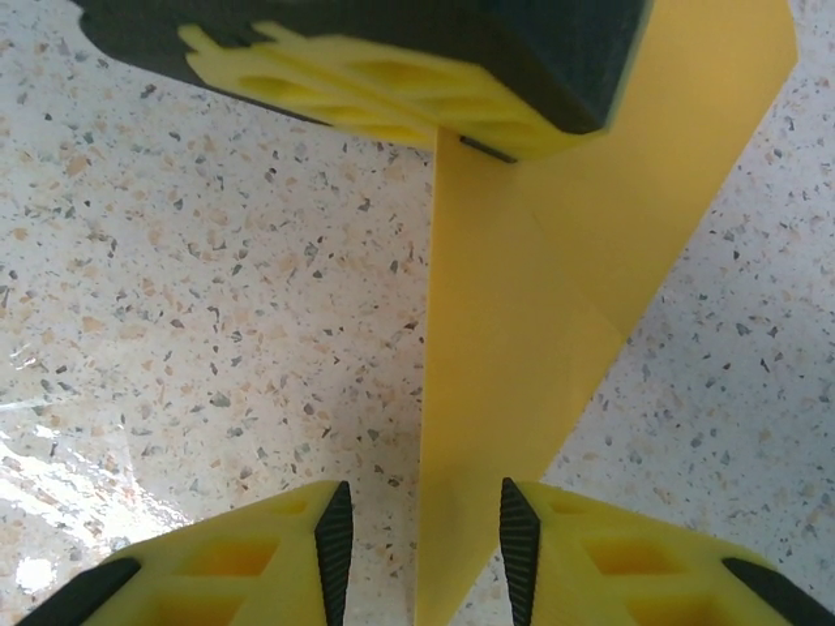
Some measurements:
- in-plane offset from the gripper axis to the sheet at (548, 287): 3.2 centimeters to the right, 2.0 centimeters up
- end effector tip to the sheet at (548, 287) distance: 6.7 centimeters
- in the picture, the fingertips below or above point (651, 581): above
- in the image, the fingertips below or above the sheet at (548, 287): below
